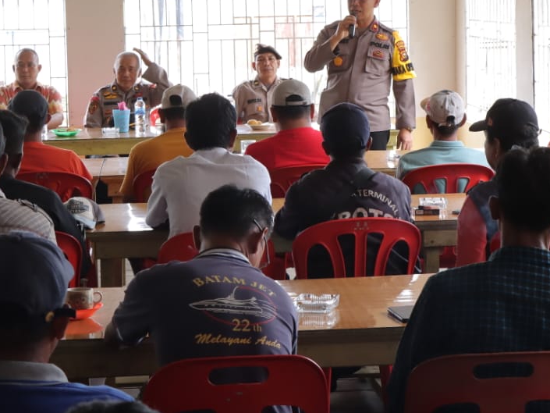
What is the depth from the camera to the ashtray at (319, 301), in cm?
319.5
